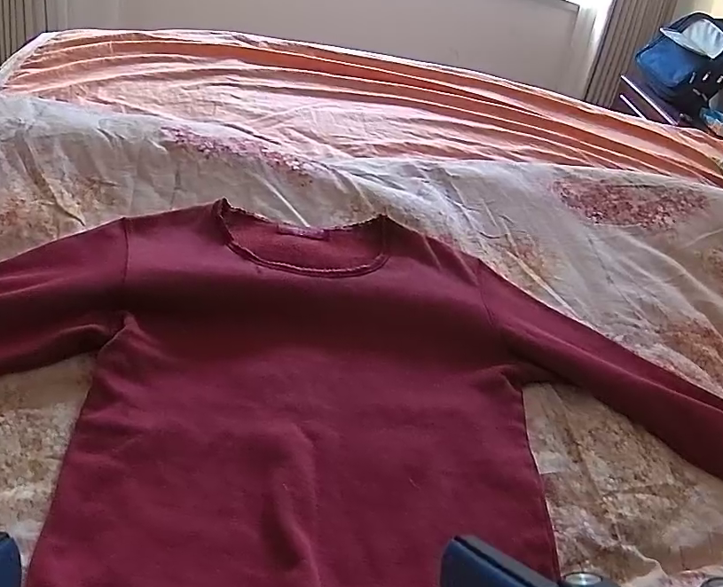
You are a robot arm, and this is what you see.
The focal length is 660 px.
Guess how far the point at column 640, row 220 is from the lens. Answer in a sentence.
In camera coordinates, the point at column 640, row 220 has a depth of 0.911 m.

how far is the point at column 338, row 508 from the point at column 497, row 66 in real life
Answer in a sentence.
As the crow flies, the point at column 497, row 66 to the point at column 338, row 508 is 2.649 m.

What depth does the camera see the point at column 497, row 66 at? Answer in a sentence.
The camera sees the point at column 497, row 66 at a depth of 2.780 m.

